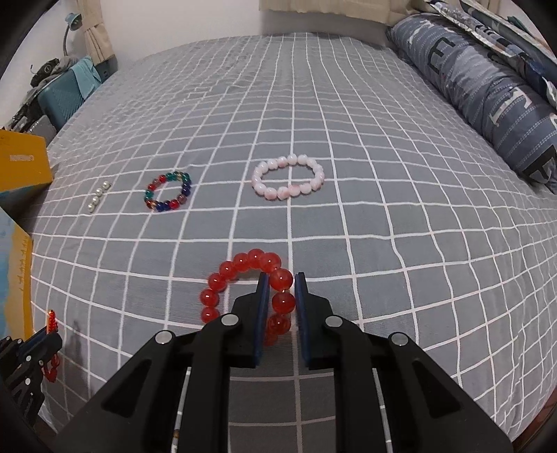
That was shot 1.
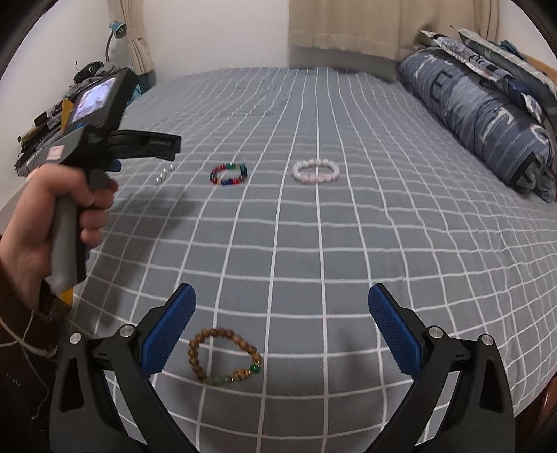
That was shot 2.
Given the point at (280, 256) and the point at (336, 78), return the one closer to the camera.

The point at (280, 256)

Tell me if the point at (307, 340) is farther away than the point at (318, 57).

No

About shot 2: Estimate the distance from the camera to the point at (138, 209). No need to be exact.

27 centimetres

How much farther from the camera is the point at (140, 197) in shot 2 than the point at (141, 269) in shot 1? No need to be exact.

13 centimetres

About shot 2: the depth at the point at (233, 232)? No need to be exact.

25 centimetres

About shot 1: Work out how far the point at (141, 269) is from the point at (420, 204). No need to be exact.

29 centimetres

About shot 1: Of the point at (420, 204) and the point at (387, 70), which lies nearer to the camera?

The point at (420, 204)

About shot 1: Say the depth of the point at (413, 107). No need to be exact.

39 centimetres

